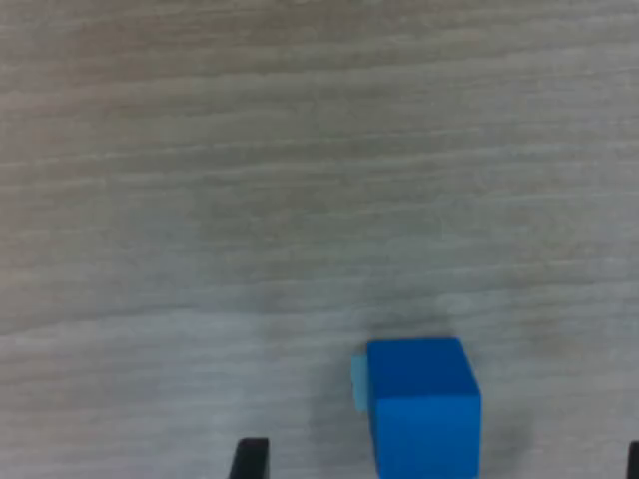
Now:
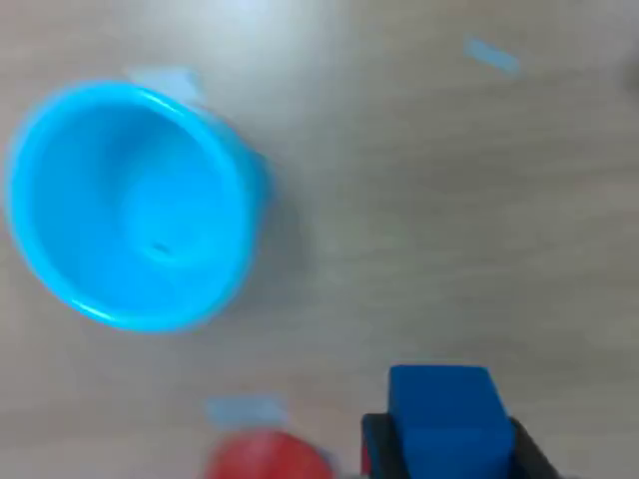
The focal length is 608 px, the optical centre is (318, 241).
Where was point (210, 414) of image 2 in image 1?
out of view
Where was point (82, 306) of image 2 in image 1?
out of view
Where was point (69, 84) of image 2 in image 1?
out of view
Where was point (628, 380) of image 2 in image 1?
[432, 28]
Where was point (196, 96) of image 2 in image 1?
out of view
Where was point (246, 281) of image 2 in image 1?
out of view
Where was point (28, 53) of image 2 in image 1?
out of view
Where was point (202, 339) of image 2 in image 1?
out of view
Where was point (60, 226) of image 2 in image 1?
out of view
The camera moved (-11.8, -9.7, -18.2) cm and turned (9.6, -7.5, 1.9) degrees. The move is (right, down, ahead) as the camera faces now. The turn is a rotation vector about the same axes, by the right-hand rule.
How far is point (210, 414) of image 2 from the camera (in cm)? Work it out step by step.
In image 1: out of view, so can't triangulate
Depth by eye: about 35.0 cm
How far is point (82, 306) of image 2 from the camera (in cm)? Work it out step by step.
In image 1: out of view, so can't triangulate
Depth by eye: about 26.2 cm
